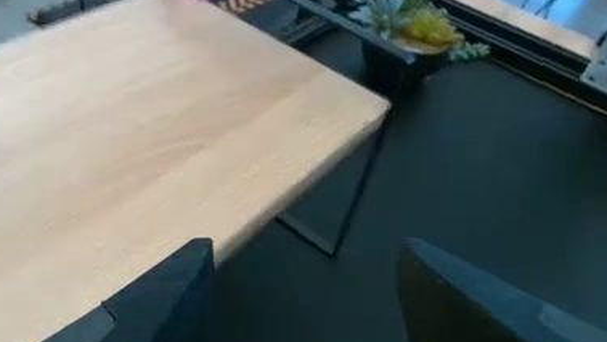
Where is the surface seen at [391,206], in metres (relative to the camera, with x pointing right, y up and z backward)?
(0.076, -0.031, -0.467)

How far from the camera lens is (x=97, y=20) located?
334 millimetres

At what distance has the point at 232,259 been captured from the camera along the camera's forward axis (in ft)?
1.303

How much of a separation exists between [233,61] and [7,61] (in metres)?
0.133

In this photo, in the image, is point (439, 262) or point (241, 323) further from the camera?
point (241, 323)

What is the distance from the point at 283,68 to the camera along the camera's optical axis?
32.9 centimetres

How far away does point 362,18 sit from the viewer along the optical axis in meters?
0.551

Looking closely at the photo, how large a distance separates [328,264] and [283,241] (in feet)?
0.131

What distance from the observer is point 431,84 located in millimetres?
621

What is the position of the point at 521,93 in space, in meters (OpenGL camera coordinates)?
(0.258, 0.092, -0.640)

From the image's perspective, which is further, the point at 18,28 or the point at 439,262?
the point at 18,28

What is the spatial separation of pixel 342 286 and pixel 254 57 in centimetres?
18.3

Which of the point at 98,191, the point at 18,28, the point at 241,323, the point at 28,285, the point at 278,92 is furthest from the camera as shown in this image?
the point at 18,28

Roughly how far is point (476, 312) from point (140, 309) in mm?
47

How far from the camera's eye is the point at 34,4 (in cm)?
212.6

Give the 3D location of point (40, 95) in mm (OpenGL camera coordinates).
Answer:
(-143, 41, -272)

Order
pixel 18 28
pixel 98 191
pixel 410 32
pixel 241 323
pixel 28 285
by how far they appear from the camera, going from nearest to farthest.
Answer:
pixel 28 285 → pixel 98 191 → pixel 241 323 → pixel 410 32 → pixel 18 28

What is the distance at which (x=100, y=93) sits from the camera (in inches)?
11.09

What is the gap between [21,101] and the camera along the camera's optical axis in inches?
10.43

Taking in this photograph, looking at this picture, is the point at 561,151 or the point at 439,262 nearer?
the point at 439,262

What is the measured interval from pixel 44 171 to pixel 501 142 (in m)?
0.467

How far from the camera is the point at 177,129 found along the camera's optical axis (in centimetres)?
27.2

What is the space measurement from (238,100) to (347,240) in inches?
7.08
